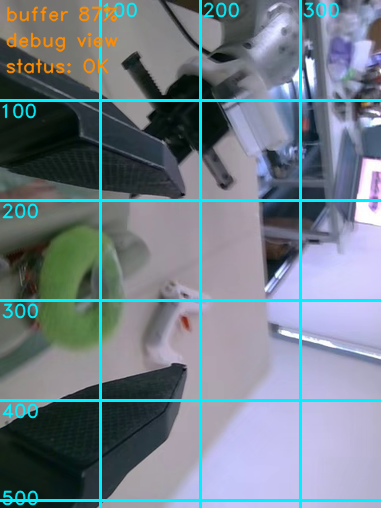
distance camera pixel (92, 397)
8.1 centimetres
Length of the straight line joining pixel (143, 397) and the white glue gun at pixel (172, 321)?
41.1 centimetres
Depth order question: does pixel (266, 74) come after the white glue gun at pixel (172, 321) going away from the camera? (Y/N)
N
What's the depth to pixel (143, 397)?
8.1 centimetres
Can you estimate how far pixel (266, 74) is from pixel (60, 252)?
20.2 centimetres
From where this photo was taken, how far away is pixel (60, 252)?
19.7 centimetres
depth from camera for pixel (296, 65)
26.0 centimetres
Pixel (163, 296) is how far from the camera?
49.1 centimetres
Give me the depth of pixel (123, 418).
7.1 centimetres
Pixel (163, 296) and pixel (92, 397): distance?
41.2 centimetres
